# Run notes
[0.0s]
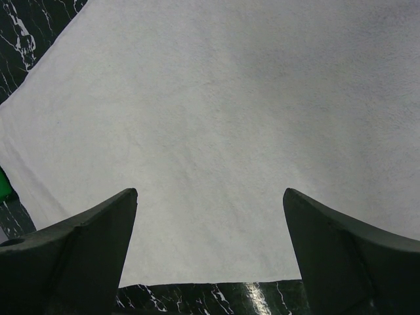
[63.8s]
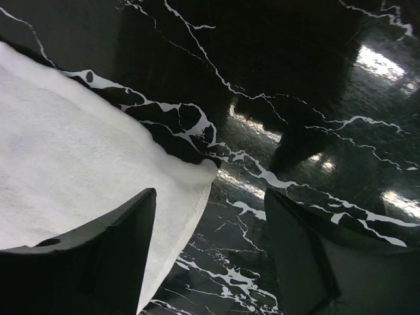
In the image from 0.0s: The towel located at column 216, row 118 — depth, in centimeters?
~27.8 cm

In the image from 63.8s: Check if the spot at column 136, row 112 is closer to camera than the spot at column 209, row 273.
yep

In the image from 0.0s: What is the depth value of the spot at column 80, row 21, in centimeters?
~32.6 cm

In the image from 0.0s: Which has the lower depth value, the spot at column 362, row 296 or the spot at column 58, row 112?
the spot at column 362, row 296

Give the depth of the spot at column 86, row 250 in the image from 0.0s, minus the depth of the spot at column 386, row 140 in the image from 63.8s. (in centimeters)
-3.5 cm

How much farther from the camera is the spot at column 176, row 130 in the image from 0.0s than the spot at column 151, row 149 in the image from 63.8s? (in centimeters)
14.4 cm

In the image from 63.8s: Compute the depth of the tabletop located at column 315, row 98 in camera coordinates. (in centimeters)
~12.1 cm

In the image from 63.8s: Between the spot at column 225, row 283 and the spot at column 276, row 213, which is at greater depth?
the spot at column 225, row 283

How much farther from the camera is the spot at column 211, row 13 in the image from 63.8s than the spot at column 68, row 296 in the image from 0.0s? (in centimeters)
3.2 cm

